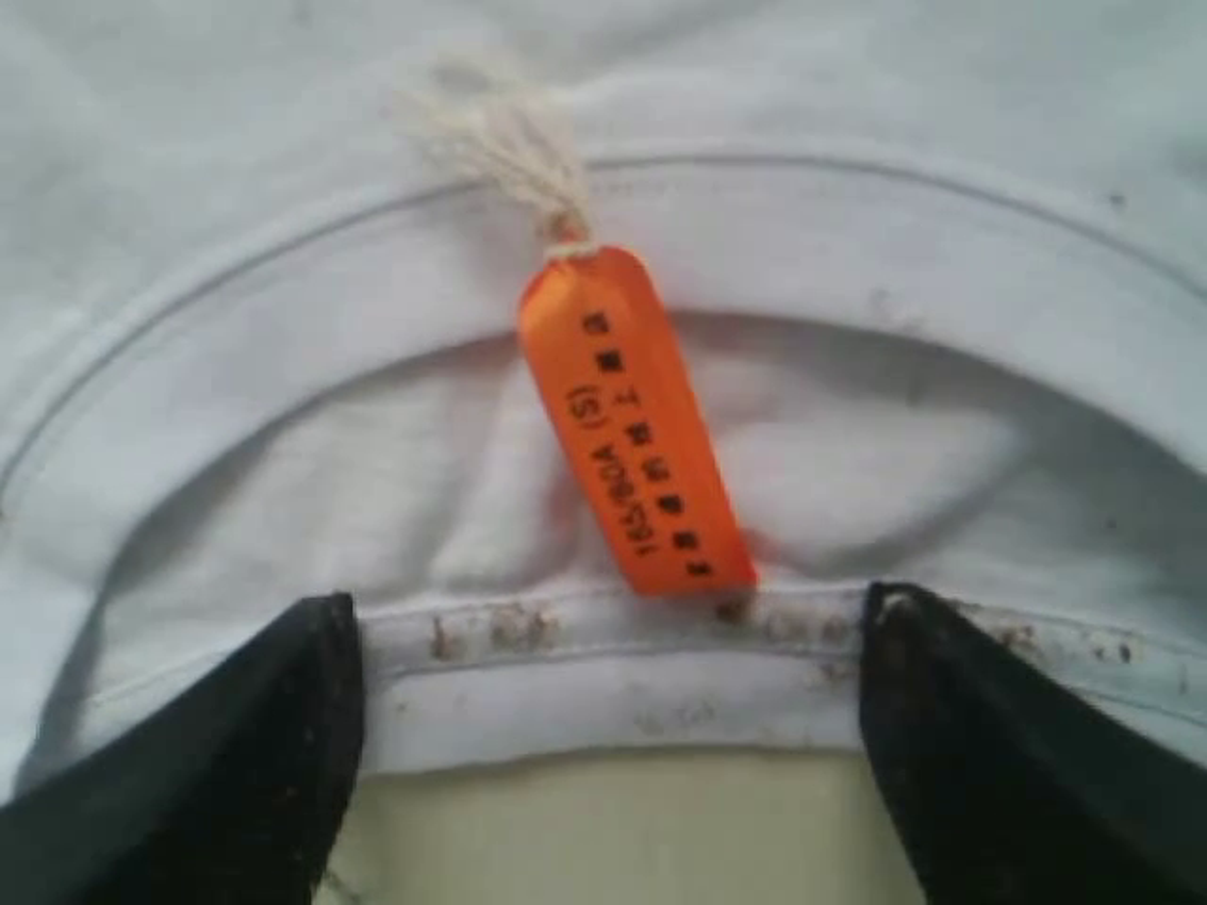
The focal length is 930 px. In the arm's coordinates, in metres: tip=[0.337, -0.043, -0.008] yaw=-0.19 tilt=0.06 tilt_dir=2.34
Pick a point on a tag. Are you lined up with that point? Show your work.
Tag: pixel (632, 425)
Going straight down, the gripper lands at: (615, 626)
Error right in the picture ≈ 0.002 m
Error up in the picture ≈ 0.032 m
Picture right, in the arm's axes = (cos(yaw), sin(yaw)) = (cos(-0.19), sin(-0.19)) = (0.982, -0.189)
Picture up, in the arm's axes = (-sin(yaw), cos(yaw)) = (0.189, 0.982)
Move = error right · picture right + error up · picture up = 0.002 · (0.982, -0.189) + 0.032 · (0.189, 0.982) = (0.008, 0.031) m
New position = tip + move = (0.337, -0.043) + (0.008, 0.031) = (0.345, -0.012) m
Distance to move = √(0.008² + 0.031²) = 0.032 m
Lined up (within 0.02 m)? 0.032 ≥ 0.02, so no
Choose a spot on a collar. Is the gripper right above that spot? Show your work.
Collar: pixel (625, 672)
Going straight down, the gripper lands at: (615, 626)
Error right in the picture ≈ 0.002 m
Error up in the picture ≈ -0.008 m
Picture right, in the arm's axes = (cos(yaw), sin(yaw)) = (cos(-0.19), sin(-0.19)) = (0.982, -0.189)
Picture up, in the arm's axes = (-sin(yaw), cos(yaw)) = (0.189, 0.982)
Move = error right · picture right + error up · picture up = 0.002 · (0.982, -0.189) + (-0.008) · (0.189, 0.982) = (0.000, -0.008) m
New position = tip + move = (0.337, -0.043) + (0.000, -0.008) = (0.337, -0.051) m
Distance to move = √(0.000² + (-0.008)²) = 0.008 m
Lined up (within 0.02 m)? 0.008 < 0.02, so yes
